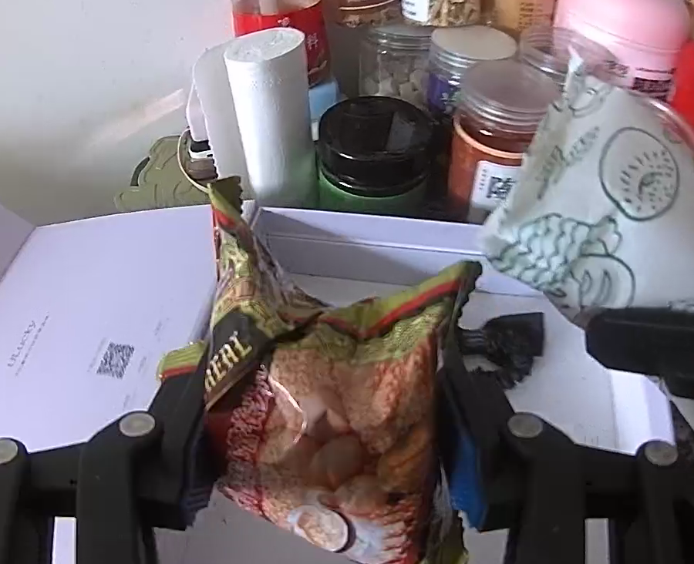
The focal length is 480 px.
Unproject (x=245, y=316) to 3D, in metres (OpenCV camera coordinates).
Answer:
(-0.021, 0.007, 0.099)

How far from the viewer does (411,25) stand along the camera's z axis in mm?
346

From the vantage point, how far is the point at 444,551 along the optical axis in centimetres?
10.4

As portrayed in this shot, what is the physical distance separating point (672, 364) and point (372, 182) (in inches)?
9.43

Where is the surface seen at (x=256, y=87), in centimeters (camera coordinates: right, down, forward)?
(-5.8, -12.3, 28.0)

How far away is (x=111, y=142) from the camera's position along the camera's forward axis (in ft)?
1.501

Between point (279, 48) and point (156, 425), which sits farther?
point (279, 48)

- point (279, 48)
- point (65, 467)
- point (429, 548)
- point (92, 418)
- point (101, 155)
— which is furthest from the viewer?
point (101, 155)

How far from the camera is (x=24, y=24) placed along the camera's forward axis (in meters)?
0.328

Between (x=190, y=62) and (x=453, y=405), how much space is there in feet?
1.410

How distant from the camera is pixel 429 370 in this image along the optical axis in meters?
0.095

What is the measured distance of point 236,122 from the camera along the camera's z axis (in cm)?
30.7

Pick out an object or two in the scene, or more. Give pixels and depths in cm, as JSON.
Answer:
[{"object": "white roll", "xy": [261, 110], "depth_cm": 29.4}, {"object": "box lid", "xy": [69, 334], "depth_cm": 27.3}]

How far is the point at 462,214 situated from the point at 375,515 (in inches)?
10.99

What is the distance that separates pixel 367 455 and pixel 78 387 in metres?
0.222

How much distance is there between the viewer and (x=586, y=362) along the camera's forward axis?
29.9 cm

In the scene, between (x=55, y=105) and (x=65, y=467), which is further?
(x=55, y=105)

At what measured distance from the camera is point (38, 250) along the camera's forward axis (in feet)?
1.180
